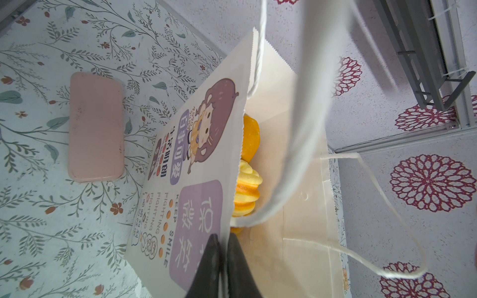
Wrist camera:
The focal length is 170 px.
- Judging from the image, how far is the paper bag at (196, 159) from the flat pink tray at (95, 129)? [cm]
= 21.4
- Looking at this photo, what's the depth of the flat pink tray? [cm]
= 26.0
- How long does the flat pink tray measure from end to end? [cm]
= 16.3
